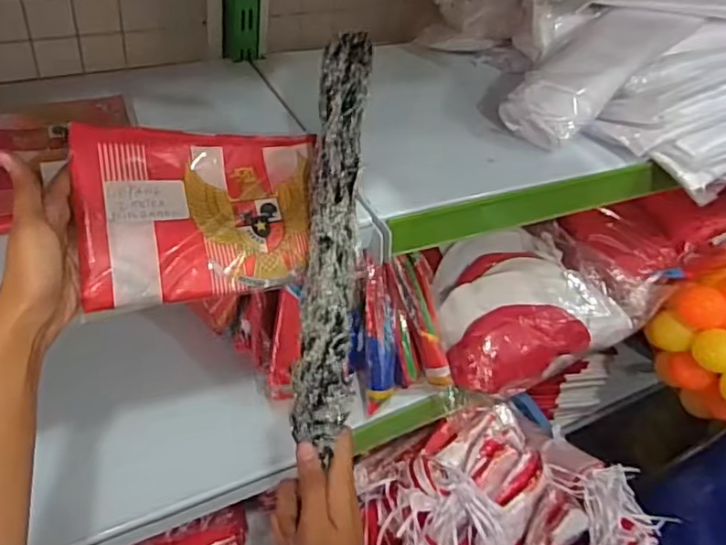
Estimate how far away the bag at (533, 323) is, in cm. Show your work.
Edges: (437, 321), (633, 321)
Real span ≈ 26.8 cm
Span in pixels = 633 - 437 = 196 px
Focal length ≈ 600 px
Depth = focal length · real span / span in pixels = 600 · 26.8 / 196 = 82.0 cm
